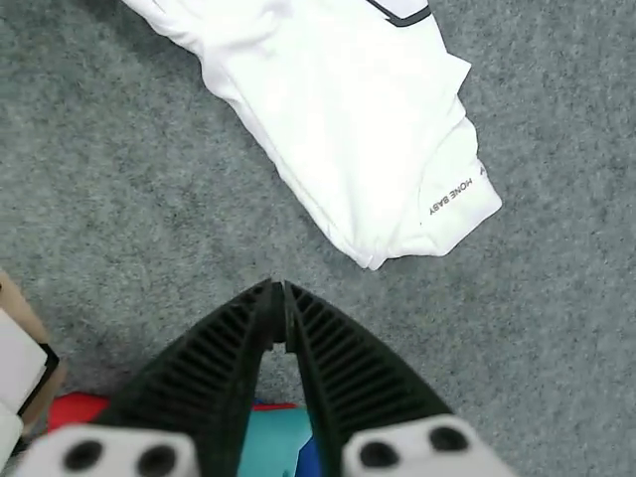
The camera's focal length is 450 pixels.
Q: how far between the point at (219, 287) and the point at (221, 271)
[m] No need to be exact.
A: Just about 0.01 metres.
Q: how far between the point at (333, 62) and the point at (351, 454)
[m] No need to be exact.
A: Just about 0.20 metres.
Q: how far between the point at (395, 221) and the point at (365, 214)
[m] No need to be exact.
A: Just about 0.02 metres.
Q: Camera-to-point at (219, 287) range, in m? No need to be exact.
A: That's 0.27 metres.
